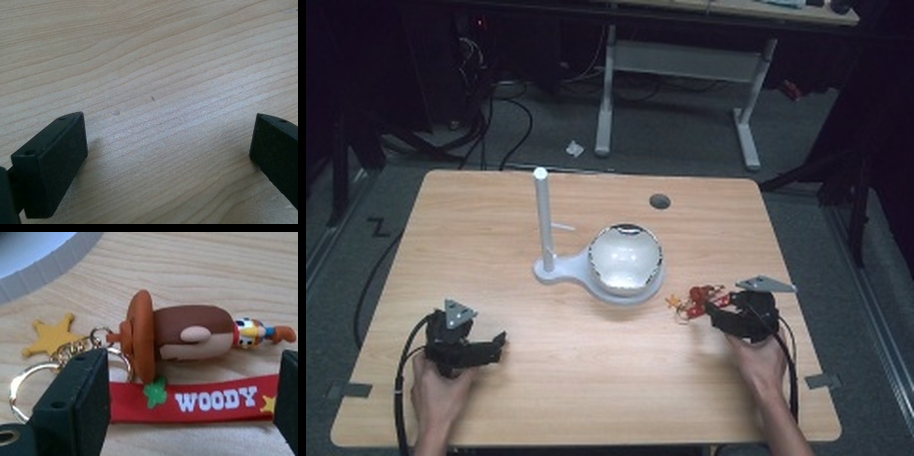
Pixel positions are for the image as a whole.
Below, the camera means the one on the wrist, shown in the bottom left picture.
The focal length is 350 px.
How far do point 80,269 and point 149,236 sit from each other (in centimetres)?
4.4

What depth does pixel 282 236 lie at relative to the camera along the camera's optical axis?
7.55 inches

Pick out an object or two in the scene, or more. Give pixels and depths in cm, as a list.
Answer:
- red strap (211, 401): 13.6 cm

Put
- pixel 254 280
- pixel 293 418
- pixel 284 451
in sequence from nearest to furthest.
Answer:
pixel 293 418 < pixel 284 451 < pixel 254 280

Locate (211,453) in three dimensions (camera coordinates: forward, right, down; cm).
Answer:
(13.1, 2.4, 4.3)

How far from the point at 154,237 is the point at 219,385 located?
101 millimetres

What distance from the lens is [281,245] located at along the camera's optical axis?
0.188 metres

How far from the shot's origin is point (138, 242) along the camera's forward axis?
7.81 inches

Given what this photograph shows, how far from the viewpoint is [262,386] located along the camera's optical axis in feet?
0.439

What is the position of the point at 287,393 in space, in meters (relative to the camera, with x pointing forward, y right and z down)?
(0.088, 0.036, 0.013)

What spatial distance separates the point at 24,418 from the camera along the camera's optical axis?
0.474 feet

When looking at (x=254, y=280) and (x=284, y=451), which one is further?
(x=254, y=280)

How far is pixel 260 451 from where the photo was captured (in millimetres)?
129

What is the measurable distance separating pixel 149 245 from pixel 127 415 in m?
0.103

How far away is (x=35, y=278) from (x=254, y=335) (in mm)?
113

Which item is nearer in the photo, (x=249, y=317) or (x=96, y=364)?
(x=96, y=364)

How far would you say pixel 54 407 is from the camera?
2.81 inches

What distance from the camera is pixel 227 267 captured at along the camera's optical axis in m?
0.182
